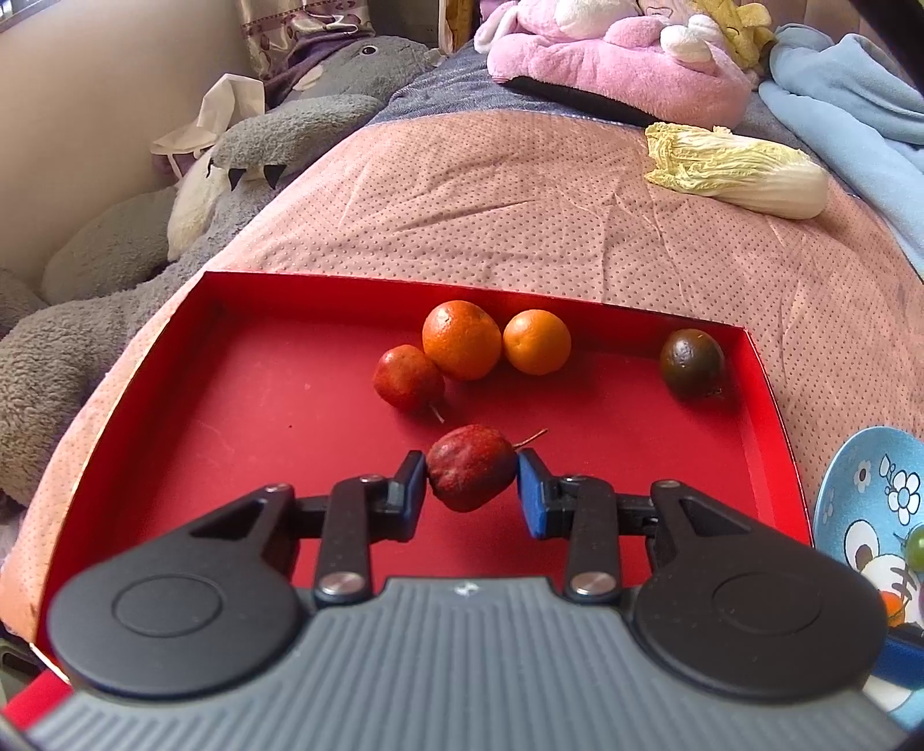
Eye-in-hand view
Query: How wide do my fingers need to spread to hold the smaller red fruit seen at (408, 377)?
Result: It measures about 3.3 centimetres.
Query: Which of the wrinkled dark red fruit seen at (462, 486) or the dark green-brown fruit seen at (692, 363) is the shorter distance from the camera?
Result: Going with the wrinkled dark red fruit.
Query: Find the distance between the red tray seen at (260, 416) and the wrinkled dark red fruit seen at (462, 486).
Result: 12.1 centimetres
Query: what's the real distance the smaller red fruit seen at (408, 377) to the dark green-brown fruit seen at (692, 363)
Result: It's about 14.2 centimetres.
